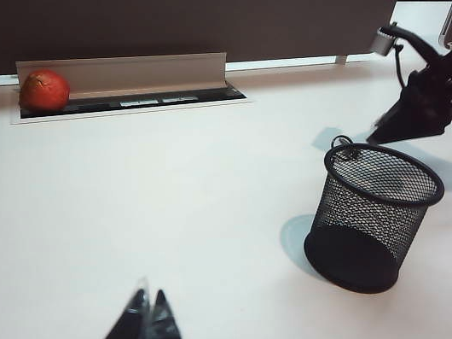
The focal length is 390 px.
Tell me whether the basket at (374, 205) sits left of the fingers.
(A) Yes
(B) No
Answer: (B)
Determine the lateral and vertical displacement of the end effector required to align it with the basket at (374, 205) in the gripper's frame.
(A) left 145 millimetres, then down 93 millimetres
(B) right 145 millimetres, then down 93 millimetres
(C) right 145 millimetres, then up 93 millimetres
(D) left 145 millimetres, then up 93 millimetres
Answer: (B)
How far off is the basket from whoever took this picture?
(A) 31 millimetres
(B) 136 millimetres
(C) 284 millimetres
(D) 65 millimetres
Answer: (C)
